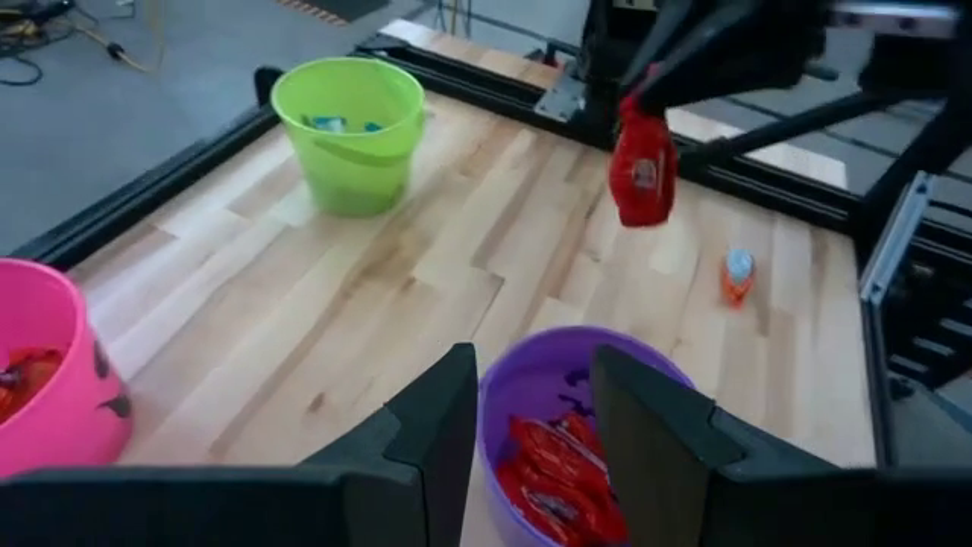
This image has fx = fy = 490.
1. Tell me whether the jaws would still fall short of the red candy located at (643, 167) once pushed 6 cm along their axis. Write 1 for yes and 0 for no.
1
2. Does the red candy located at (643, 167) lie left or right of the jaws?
right
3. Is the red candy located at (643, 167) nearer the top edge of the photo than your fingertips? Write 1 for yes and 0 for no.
1
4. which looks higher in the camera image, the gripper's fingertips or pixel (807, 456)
the gripper's fingertips
